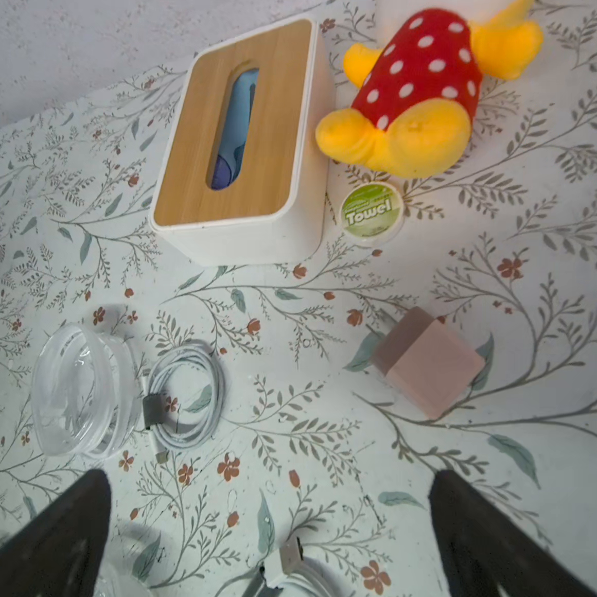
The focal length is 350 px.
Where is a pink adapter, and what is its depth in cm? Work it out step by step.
Position in the image: (425, 361)
Endpoints: (400, 392), (455, 332)
Size in pixels = √((455 − 400)² + (392 − 332)²) = 81 px
True size ≈ 4.3 cm
Depth = focal length × true size / size in pixels = 350 × 4.3 / 81 = 18.6 cm
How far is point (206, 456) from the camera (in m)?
0.251
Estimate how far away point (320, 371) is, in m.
0.239
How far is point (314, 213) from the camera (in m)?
0.253
